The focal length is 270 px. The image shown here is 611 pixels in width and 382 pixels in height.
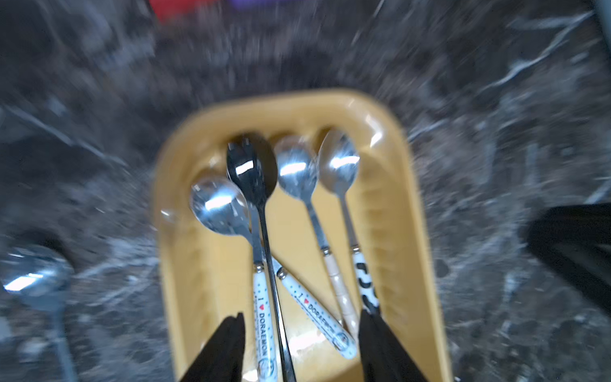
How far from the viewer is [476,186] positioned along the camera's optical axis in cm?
28.0

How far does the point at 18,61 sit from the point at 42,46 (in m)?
0.019

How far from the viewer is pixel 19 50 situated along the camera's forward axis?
19.0 centimetres

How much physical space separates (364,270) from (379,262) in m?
0.015

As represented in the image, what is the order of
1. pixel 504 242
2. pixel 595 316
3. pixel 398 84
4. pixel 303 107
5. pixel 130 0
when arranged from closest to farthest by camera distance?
pixel 303 107, pixel 130 0, pixel 398 84, pixel 504 242, pixel 595 316

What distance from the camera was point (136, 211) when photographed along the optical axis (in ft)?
0.686

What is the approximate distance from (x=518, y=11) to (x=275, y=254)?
1.178 feet

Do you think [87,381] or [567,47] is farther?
[567,47]

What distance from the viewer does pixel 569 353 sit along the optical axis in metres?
0.302

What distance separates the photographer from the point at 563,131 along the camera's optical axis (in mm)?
308

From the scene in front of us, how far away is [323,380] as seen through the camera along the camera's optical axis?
24.0 cm

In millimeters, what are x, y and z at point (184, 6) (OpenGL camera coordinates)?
(-99, 141, -210)

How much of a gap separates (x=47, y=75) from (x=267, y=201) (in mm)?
188

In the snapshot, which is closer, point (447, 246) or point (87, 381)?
point (87, 381)

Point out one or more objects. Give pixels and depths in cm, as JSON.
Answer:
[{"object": "black spoon", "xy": [267, 260], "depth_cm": 22.3}]

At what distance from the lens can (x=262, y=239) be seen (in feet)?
0.738

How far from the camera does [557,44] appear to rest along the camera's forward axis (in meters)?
0.310

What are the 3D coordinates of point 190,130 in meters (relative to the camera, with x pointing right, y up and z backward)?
(-0.068, 0.034, -0.157)
